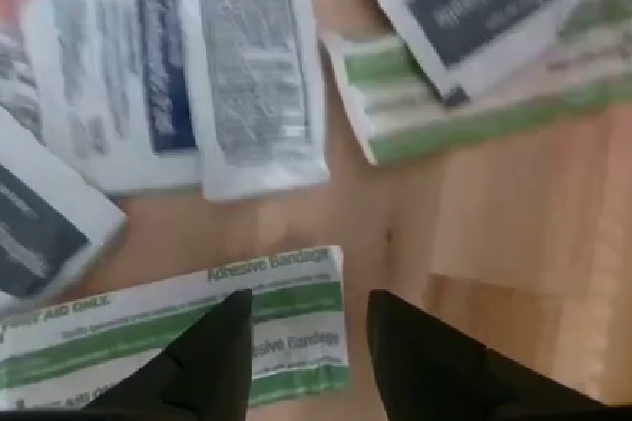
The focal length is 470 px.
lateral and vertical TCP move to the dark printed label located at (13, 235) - 67 mm to the left, 19 mm up
